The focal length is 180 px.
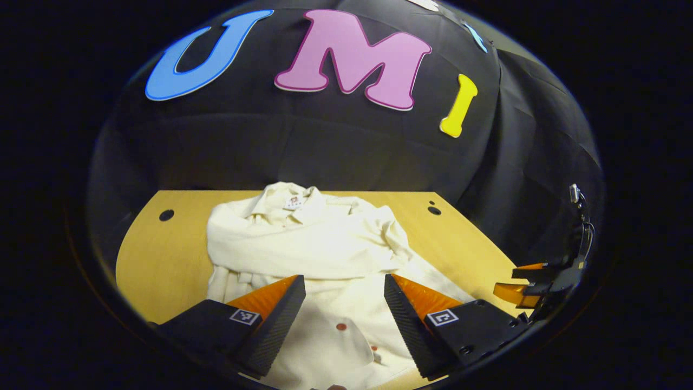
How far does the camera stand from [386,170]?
0.57 m

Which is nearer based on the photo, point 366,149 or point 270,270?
point 270,270

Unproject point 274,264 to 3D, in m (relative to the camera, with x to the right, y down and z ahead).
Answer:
(-0.112, 0.116, 0.237)

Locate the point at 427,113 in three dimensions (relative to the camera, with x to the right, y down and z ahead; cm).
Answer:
(24.9, -29.6, 42.6)

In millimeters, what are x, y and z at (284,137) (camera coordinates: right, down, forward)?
(-155, -174, 392)

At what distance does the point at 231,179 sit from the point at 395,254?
1.610 feet

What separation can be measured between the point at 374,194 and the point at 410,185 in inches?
6.71

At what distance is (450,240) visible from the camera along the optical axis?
0.44 metres

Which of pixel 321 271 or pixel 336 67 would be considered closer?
pixel 321 271

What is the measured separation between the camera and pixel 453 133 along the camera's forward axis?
50.9 centimetres

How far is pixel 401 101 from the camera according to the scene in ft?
1.24

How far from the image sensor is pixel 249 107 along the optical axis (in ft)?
0.99

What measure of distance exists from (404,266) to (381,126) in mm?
399

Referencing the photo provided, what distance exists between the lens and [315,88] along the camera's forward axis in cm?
31.0

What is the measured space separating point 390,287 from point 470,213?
3.180 ft

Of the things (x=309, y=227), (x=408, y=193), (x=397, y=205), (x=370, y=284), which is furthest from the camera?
(x=408, y=193)

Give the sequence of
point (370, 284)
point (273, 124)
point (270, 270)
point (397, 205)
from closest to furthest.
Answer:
point (270, 270) < point (370, 284) < point (273, 124) < point (397, 205)

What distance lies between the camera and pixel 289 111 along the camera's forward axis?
1.123ft

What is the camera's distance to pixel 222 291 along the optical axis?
184 millimetres

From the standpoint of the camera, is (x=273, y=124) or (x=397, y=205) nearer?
(x=273, y=124)

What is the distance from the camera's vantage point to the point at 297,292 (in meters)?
0.11

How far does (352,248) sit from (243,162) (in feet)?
1.24

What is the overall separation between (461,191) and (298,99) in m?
0.93
